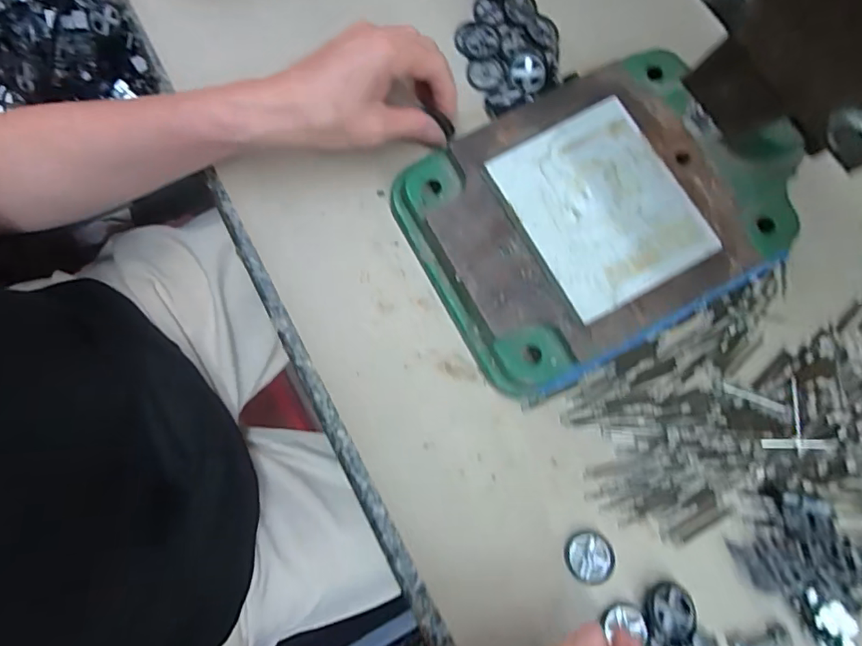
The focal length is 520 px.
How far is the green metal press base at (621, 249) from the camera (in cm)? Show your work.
Edge pixels: (446, 309), (785, 117)
Real size ~ 24.4 cm
Apparent size = sqrt((785 - 446)**2 + (309 - 117)**2) = 390 px
Distance = focal length * real size / apparent size = 520 * 24.4 / 390 = 32.5 cm
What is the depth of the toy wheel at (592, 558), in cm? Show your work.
Edge pixels: (589, 529), (589, 586)
Real size ~ 3.3 cm
Apparent size = 586 - 529 = 57 px
Distance = focal length * real size / apparent size = 520 * 3.3 / 57 = 30.1 cm
